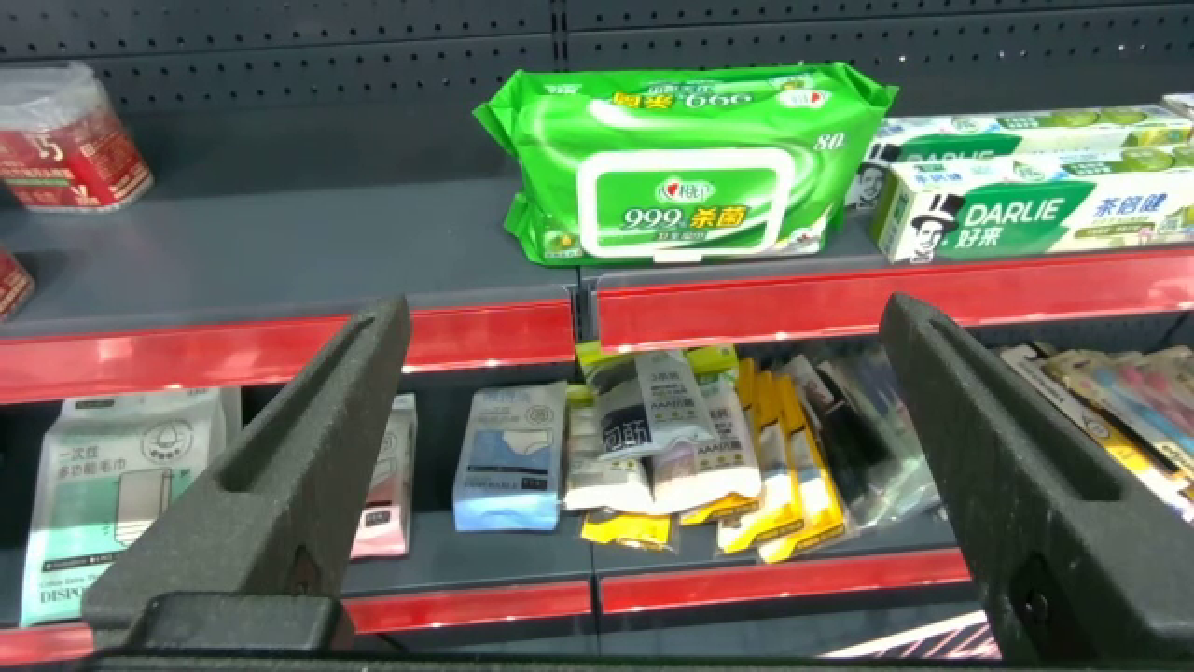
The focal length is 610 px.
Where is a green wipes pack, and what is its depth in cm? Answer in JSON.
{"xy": [691, 165], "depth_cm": 27.2}
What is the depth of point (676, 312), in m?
0.311
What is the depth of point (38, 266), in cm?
37.7
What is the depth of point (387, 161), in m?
0.462
